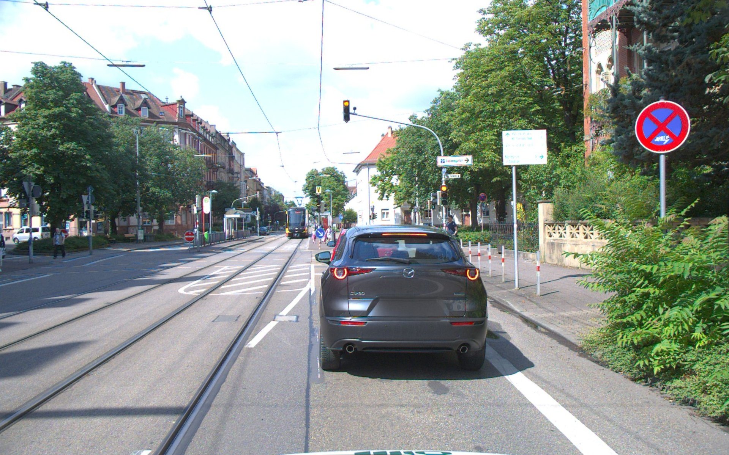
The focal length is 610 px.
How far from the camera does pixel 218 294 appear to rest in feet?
45.3

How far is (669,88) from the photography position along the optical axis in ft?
37.5

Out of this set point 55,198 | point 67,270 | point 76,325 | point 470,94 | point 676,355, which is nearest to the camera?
point 676,355

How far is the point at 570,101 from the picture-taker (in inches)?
1396

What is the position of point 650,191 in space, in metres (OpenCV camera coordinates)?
(6.97, -0.77, 15.25)

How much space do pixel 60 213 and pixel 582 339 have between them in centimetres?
4593

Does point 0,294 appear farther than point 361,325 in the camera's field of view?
Yes

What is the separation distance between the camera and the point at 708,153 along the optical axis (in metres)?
10.6

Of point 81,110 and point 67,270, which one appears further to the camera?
point 81,110

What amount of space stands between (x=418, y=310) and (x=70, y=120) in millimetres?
45689

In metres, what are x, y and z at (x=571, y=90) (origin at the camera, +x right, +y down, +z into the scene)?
(11.29, -7.14, 34.41)

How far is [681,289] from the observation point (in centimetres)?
623

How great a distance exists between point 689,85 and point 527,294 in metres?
4.91

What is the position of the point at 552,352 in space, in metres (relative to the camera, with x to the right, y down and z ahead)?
(2.29, 1.54, 7.73)

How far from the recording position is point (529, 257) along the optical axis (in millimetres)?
22493

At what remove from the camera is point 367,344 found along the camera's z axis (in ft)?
19.5

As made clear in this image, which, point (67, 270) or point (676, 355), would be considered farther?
point (67, 270)

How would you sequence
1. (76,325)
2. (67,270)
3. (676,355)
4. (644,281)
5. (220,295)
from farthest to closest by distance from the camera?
(67,270) > (220,295) > (76,325) > (644,281) > (676,355)

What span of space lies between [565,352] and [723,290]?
2.36 metres

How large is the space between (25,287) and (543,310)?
15011 mm

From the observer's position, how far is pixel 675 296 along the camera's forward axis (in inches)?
248

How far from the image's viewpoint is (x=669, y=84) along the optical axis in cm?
1147

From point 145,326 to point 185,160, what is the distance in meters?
64.4
